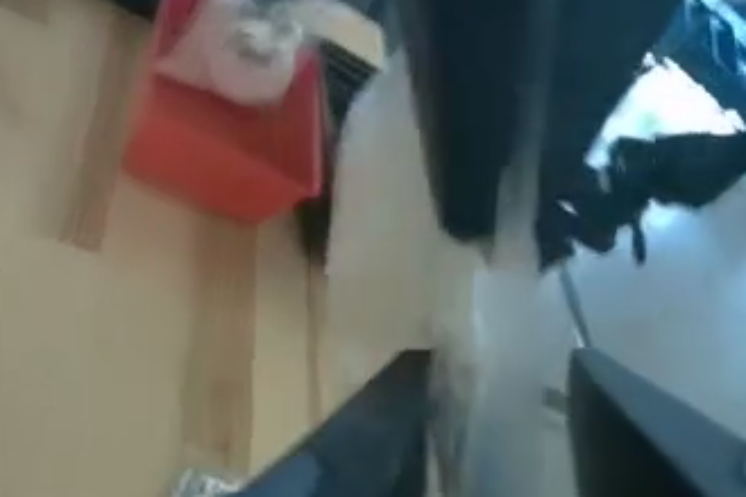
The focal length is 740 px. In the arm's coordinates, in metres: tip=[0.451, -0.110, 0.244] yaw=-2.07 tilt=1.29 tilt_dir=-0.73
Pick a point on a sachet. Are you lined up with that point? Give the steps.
Sachet: pixel (493, 418)
Spot straight below the gripper: below the image
Offset right in the image ≈ -0.009 m
Offset up in the image ≈ -0.014 m (measured in the arm's xy plane; from this camera angle, the point appears above the landing spot)
Image right, in the arm's axes = (cos(yaw), sin(yaw)) = (cos(-2.07), sin(-2.07)) = (-0.479, -0.878)
Image up, in the arm's axes = (-sin(yaw), cos(yaw)) = (0.878, -0.479)
Move = offset right × image right + offset up × image up = -0.009 × (-0.479, -0.878) + (-0.014) × (0.878, -0.479) = (-0.008, 0.015) m
Goal = tip + move = (0.451, -0.110) + (-0.008, 0.015) = (0.443, -0.095) m
Distance to move = √((-0.008)² + 0.015²) = 0.017 m
Lined up (within 0.02 m)? 0.017 < 0.02, so yes
